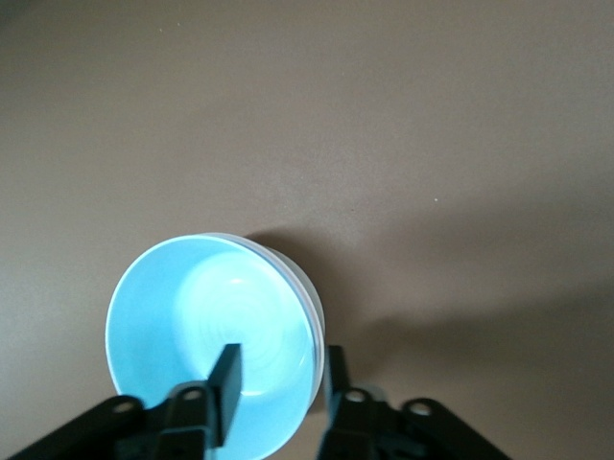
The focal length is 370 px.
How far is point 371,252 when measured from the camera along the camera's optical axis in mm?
223

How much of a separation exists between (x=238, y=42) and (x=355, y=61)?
8.1 cm

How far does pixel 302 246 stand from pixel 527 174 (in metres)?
0.133

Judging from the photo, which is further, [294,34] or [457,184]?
[294,34]

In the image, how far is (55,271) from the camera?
297 millimetres

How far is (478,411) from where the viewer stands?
209mm

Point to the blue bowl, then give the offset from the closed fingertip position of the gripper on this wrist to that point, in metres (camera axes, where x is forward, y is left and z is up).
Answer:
(206, 336), offset (0.069, 0.054, -0.007)

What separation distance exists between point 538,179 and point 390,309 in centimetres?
10.7

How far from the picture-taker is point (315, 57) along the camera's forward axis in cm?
22.8

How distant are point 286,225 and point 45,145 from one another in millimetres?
215

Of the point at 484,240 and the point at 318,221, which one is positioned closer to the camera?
the point at 484,240

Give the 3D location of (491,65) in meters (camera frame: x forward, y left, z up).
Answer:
(0.200, -0.099, 0.090)

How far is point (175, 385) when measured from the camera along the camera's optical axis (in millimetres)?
219

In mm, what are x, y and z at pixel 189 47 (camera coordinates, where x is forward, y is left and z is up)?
(253, 82, 127)

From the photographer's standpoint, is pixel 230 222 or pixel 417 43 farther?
pixel 230 222

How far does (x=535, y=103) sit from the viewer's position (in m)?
0.194

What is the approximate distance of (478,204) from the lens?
0.672ft

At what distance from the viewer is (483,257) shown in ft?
0.673
